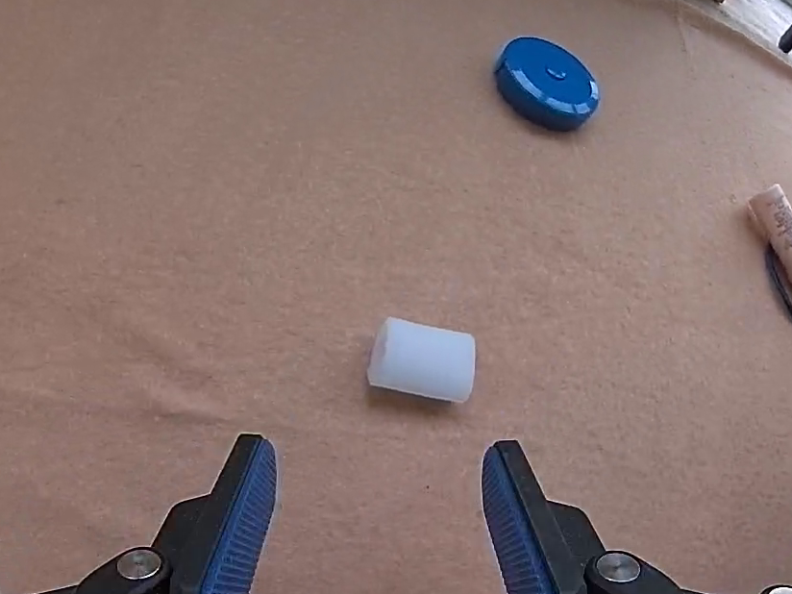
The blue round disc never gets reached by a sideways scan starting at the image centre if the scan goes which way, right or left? left
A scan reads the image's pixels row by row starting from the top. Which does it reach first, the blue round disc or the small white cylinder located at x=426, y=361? the blue round disc
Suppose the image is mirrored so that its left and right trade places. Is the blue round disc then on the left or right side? left
